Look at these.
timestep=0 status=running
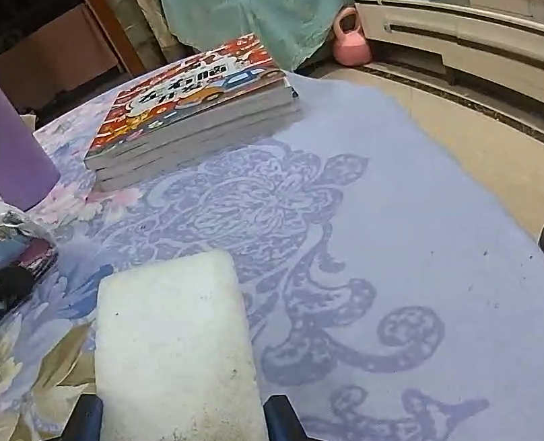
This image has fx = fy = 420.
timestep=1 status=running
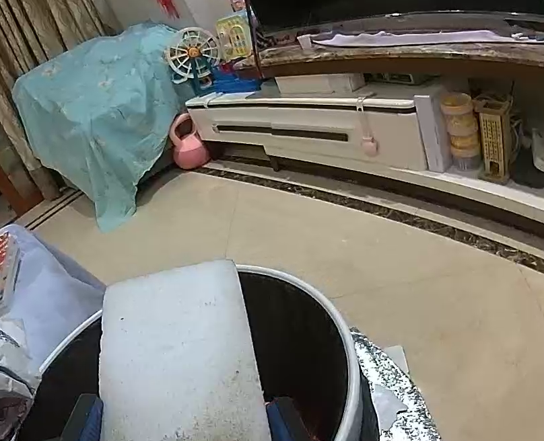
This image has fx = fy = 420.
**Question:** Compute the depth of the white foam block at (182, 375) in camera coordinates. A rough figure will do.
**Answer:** Approximately 11 cm.

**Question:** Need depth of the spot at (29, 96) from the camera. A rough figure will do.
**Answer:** That's 200 cm.

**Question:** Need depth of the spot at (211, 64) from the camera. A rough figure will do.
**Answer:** I'd estimate 179 cm.

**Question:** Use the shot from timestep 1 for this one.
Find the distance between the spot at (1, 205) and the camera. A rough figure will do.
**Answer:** That's 289 cm.

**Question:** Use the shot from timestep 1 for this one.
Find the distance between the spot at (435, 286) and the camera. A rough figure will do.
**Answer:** 90 cm or so.

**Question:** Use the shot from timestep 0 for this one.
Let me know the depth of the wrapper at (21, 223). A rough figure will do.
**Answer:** It's about 23 cm away.

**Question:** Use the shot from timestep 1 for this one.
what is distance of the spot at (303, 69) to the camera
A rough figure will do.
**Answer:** It's 126 cm away.

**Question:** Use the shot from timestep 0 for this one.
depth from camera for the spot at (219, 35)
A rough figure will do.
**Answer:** 180 cm or so.

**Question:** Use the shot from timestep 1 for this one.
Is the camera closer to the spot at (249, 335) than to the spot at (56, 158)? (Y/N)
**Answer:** Y.

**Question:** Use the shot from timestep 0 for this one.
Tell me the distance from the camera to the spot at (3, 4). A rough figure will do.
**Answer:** 259 cm, roughly.

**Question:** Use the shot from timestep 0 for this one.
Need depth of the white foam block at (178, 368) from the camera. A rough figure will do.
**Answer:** The white foam block at (178, 368) sits about 11 cm away.

